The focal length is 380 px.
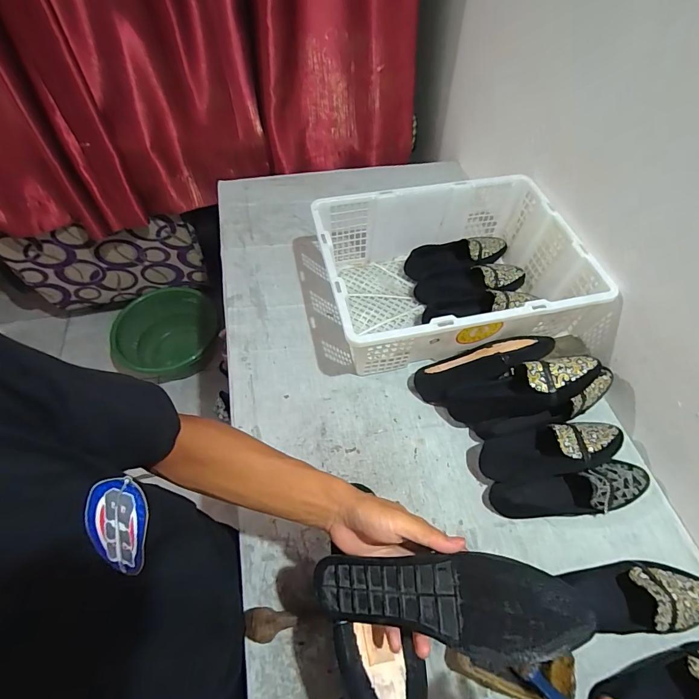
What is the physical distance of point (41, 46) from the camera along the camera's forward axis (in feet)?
2.73

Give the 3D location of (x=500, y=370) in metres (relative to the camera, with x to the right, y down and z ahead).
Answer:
(0.259, 0.037, 0.659)

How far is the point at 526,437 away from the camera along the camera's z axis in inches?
25.88

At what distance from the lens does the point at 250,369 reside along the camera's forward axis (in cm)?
72.3

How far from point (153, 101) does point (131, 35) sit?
0.439 feet

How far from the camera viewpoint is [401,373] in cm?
73.7

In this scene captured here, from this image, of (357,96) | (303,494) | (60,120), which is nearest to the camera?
(303,494)

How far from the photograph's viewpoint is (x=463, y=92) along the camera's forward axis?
1.27m

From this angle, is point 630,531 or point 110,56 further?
point 110,56

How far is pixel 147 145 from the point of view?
41.84 inches

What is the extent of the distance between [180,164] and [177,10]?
0.34 metres

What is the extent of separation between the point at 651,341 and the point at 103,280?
1.61 meters

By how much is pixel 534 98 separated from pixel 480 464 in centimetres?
114.2

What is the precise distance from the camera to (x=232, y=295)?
817 mm

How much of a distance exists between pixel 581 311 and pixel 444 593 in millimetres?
605

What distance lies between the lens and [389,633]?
344mm

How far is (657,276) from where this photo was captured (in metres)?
0.58

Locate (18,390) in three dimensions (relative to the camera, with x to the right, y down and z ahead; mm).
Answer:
(-209, 26, 243)

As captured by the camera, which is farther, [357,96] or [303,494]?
[357,96]

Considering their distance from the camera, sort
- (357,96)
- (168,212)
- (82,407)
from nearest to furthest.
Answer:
1. (82,407)
2. (357,96)
3. (168,212)

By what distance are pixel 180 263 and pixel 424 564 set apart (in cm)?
139.5

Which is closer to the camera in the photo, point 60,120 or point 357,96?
point 60,120

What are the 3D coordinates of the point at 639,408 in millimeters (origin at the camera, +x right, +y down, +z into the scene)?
(494, 101, 654)
